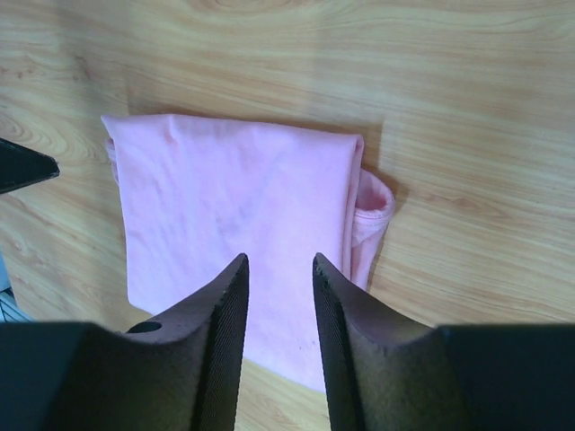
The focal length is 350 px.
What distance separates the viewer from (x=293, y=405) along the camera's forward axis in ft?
1.134

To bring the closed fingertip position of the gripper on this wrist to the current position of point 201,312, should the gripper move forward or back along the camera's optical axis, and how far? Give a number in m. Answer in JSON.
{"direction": "back", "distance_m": 0.065}

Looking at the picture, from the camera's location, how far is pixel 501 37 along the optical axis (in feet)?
0.541

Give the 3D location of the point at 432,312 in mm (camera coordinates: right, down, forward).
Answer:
(101, 67, 234)

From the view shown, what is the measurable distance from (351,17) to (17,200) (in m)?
0.510

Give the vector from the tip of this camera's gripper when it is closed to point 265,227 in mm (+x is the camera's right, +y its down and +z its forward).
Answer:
(-12, -11, 101)

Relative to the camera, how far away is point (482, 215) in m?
0.198

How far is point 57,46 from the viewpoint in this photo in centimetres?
32.3

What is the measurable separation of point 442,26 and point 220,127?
0.150 meters

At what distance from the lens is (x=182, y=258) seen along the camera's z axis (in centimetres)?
30.9

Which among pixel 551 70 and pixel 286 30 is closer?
pixel 551 70

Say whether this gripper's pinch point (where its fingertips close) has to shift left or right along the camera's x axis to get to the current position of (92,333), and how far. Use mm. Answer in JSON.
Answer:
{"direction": "left", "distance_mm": 18}

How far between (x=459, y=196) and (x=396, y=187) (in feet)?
0.118

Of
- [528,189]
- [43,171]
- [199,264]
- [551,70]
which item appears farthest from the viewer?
[199,264]

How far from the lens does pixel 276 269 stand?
0.257m

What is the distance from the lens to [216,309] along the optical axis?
0.086m

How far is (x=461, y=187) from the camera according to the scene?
198 mm

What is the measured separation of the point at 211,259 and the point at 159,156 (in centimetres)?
9.4

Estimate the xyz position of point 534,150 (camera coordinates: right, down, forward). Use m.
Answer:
(0.127, -0.032, 0.175)

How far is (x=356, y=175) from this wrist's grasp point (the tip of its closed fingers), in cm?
8.5

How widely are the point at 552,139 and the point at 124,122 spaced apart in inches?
11.50

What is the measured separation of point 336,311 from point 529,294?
6.86 inches

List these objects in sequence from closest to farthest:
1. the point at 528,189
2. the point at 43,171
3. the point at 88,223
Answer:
the point at 528,189 < the point at 43,171 < the point at 88,223

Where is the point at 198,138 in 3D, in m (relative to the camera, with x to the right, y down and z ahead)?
(-0.064, -0.056, 0.260)

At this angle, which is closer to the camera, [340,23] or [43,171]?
[340,23]

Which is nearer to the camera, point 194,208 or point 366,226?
point 366,226

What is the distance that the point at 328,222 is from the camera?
0.722 feet
